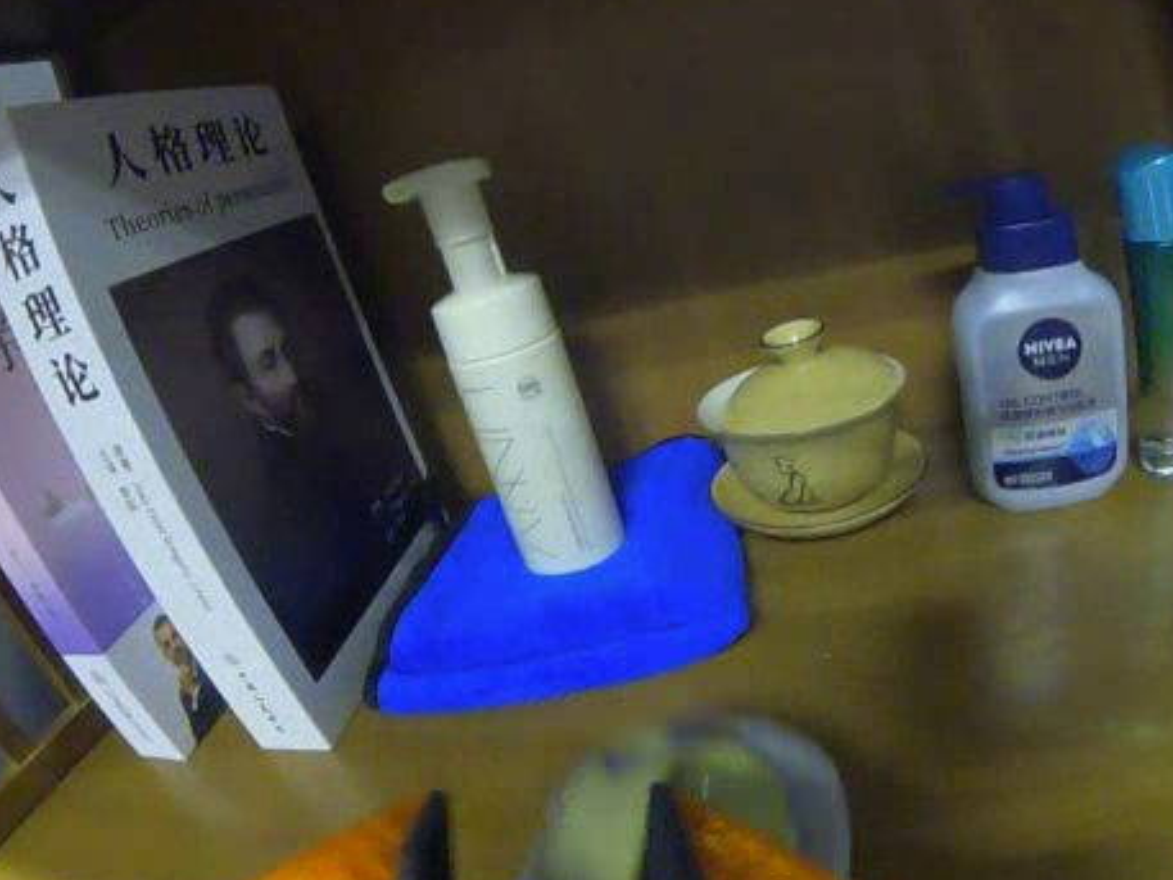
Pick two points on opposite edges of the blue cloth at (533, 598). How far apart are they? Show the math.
Real size ≈ 13.0 cm
Opposite edges: (391, 645), (738, 532)
Apparent size = sqrt((738 - 391)^2 + (645 - 532)^2) = 365 px
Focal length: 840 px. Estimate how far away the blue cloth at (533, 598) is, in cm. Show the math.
Depth = focal length * real size / apparent size = 840 * 13.0 / 365 = 29.9 cm
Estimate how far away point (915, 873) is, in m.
0.165
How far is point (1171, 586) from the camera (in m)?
0.216
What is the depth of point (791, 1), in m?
0.286
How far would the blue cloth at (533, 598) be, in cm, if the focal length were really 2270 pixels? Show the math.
Depth = focal length * real size / apparent size = 2270 * 13.0 / 365 = 80.8 cm
